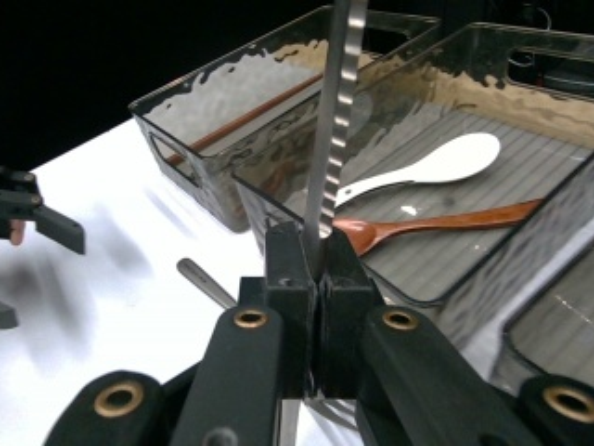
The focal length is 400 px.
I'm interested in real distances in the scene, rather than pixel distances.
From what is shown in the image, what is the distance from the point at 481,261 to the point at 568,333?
3.70 inches

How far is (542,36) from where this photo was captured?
0.33 m

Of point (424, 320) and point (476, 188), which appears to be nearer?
point (424, 320)

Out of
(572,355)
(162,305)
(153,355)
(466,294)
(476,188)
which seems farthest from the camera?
(476,188)

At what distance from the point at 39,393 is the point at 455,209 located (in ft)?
1.04

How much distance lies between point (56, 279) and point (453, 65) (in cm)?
39.3

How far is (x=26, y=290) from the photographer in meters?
0.33

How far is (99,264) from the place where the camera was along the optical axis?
333mm

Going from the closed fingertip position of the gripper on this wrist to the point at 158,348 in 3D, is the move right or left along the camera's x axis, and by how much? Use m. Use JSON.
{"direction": "left", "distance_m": 0.092}

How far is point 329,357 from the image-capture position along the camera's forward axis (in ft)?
0.26

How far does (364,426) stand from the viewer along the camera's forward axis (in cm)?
7.3

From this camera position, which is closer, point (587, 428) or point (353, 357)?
point (587, 428)

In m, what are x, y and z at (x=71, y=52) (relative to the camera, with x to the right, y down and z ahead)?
(-0.342, -0.258, 0.581)

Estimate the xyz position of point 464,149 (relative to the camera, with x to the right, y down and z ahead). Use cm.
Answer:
(12.8, -5.7, 32.3)

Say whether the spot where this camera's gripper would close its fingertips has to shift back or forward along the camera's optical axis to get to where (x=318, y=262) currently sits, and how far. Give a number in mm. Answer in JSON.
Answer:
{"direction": "back", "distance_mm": 27}

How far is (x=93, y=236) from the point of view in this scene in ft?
1.19

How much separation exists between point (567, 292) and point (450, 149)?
0.14 m

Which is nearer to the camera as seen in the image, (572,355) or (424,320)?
(424,320)

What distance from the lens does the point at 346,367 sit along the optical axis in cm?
7.9

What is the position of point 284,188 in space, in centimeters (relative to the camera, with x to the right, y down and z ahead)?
(-1.0, -2.6, 31.0)

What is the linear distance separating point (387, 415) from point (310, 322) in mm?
20

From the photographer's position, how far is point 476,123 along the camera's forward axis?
14.84 inches

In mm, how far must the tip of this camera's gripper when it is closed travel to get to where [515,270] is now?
155

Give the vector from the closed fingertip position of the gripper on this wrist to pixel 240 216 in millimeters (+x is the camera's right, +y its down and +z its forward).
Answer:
(-45, -12, 209)

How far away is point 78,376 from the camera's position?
25.8cm

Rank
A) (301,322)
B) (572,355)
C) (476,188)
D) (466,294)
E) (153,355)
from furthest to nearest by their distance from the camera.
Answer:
1. (476,188)
2. (153,355)
3. (572,355)
4. (466,294)
5. (301,322)

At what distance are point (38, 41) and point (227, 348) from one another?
2.172ft
